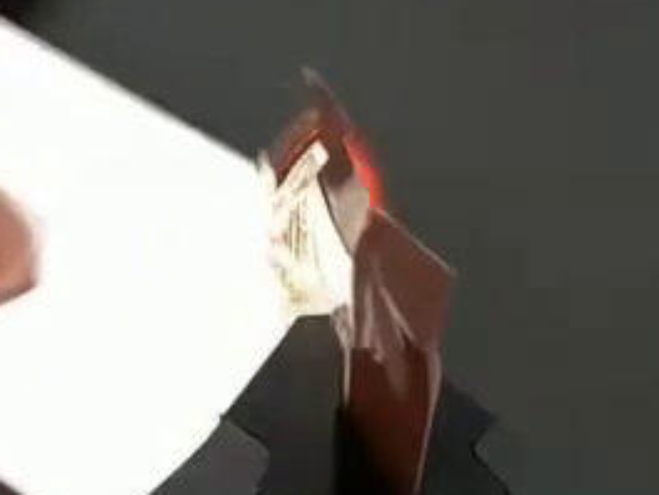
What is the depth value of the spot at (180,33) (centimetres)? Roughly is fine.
33 centimetres
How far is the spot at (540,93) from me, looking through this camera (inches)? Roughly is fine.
13 inches
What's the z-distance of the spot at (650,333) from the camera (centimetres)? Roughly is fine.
32 centimetres
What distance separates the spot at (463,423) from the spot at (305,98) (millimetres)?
262 millimetres
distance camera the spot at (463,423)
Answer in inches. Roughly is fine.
3 inches
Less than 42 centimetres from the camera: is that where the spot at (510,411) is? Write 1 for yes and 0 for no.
1
